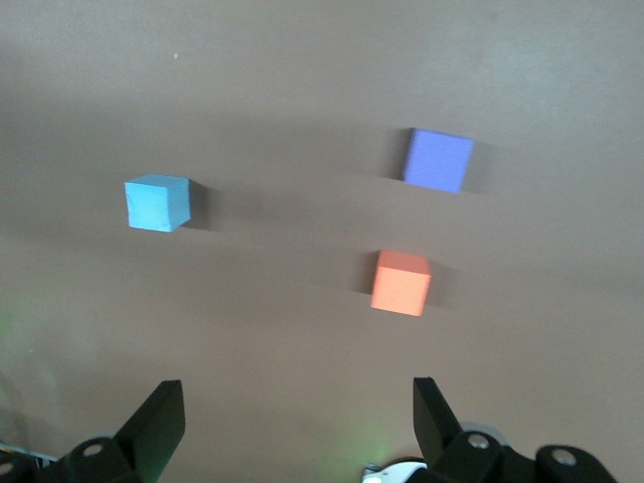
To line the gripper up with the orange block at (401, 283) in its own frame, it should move 11 cm to the right and 3 cm down.
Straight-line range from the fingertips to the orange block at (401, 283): 35 cm.
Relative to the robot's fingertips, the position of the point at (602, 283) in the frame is higher.
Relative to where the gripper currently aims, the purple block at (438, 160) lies 14 cm to the right and 12 cm up.
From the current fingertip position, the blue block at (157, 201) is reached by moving 20 cm to the left, 7 cm up and 35 cm forward.
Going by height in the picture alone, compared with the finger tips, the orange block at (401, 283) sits higher.
